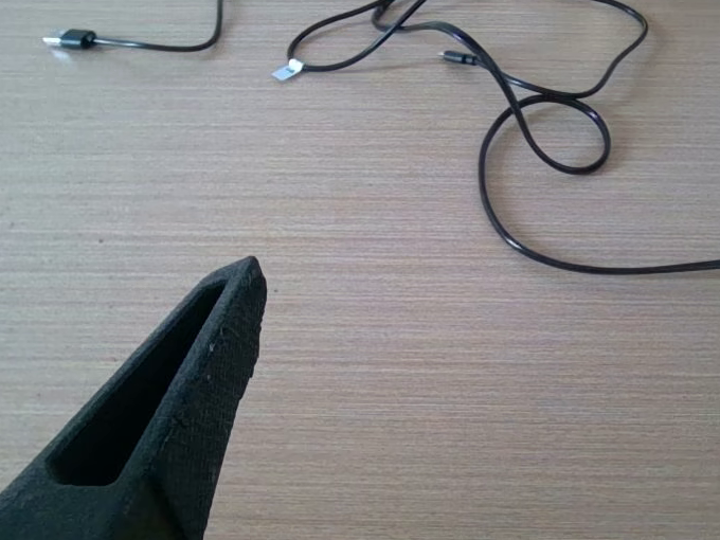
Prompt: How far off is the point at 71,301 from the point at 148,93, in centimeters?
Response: 14.8

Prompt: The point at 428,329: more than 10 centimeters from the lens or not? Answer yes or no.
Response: yes

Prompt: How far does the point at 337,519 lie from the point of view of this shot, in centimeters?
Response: 27.1

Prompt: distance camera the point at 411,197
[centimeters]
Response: 36.5

